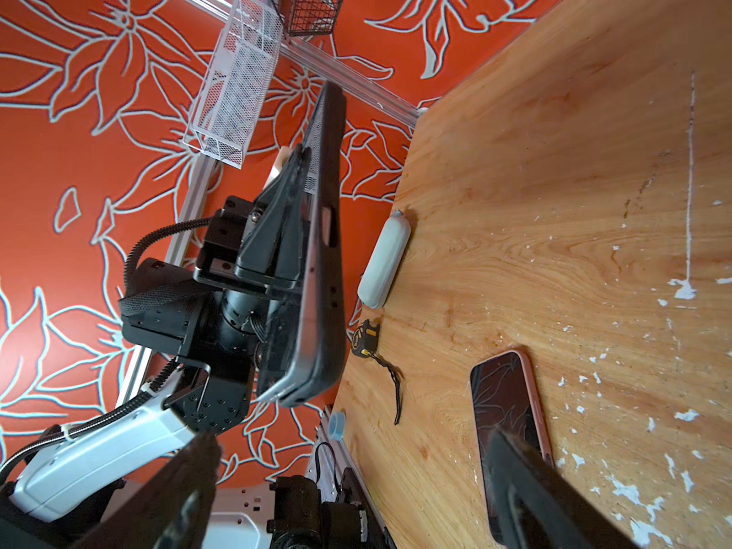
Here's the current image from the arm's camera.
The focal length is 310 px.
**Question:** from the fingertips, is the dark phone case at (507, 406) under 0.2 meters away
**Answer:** no

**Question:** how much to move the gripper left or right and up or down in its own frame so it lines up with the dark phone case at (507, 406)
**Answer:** right: 0.145 meters; down: 0.158 meters

